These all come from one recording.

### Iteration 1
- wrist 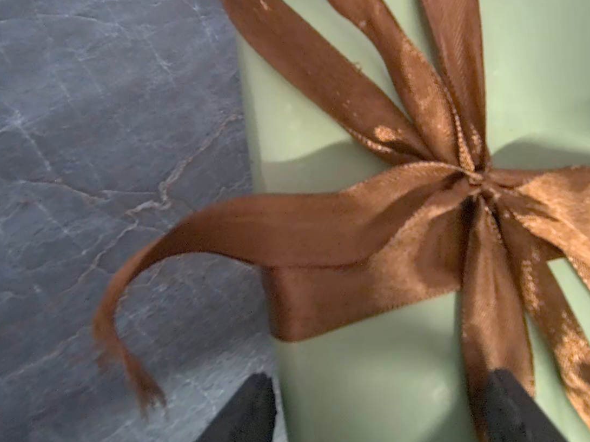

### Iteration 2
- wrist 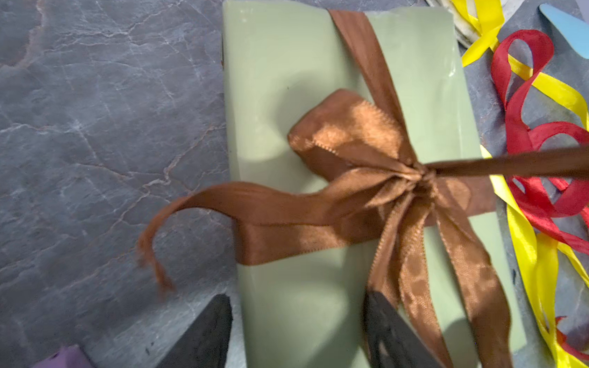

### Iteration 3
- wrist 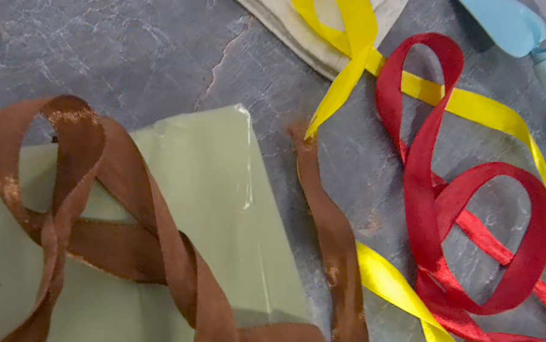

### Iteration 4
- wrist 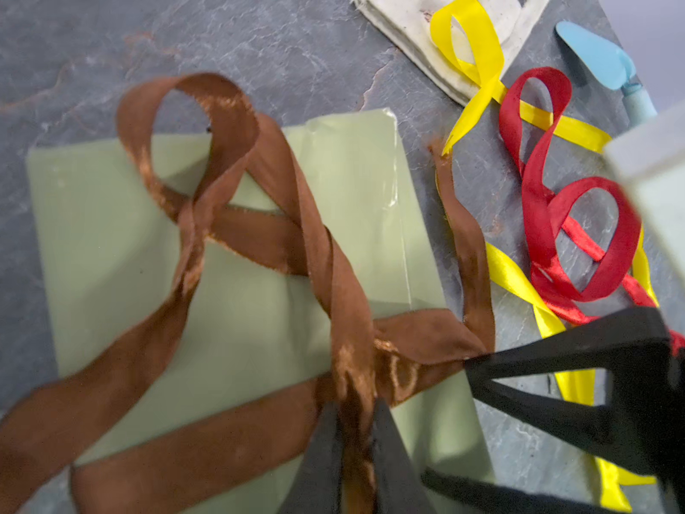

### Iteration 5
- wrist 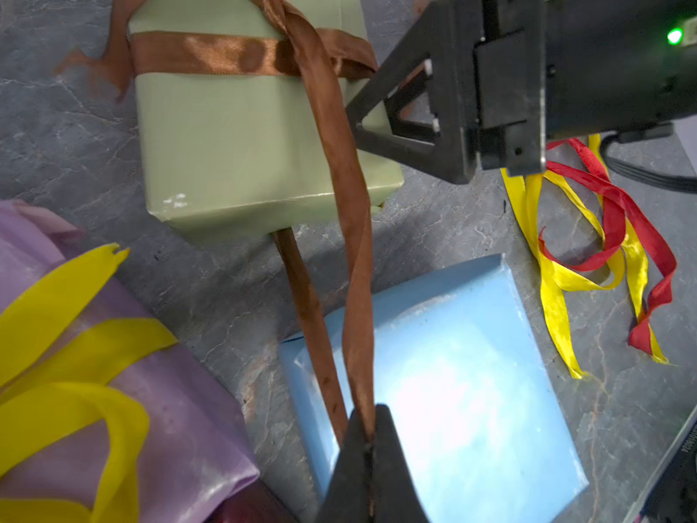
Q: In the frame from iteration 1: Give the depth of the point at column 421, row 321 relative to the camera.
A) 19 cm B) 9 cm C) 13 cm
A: B
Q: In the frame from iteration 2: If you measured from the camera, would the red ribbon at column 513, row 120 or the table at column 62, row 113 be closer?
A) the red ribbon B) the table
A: B
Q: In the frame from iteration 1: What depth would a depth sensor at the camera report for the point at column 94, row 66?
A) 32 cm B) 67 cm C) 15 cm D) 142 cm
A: C
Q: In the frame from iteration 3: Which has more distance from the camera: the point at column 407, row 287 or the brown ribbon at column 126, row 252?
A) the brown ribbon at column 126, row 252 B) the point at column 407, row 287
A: B
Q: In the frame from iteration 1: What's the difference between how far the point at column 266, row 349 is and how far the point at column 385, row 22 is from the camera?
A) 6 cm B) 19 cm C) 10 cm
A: A
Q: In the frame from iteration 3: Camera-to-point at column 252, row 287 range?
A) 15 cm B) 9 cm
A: A
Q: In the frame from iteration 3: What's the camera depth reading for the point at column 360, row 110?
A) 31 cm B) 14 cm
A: A
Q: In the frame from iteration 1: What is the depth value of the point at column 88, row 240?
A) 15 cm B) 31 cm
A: A
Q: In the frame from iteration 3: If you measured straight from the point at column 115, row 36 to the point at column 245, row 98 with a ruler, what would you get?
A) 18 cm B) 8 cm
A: B
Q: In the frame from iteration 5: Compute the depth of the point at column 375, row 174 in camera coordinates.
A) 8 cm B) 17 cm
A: B
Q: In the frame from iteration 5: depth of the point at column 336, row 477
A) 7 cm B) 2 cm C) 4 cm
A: A
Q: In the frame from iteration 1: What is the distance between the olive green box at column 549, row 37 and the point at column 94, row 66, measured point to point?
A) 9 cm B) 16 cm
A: B
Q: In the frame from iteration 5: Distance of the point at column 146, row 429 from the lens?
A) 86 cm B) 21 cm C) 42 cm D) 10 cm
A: D
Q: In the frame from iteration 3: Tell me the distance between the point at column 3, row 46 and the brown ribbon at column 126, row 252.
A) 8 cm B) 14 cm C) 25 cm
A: B
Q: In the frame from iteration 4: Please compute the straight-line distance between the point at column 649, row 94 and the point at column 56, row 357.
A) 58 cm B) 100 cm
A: A
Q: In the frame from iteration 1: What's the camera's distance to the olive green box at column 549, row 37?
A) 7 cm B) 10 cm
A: B
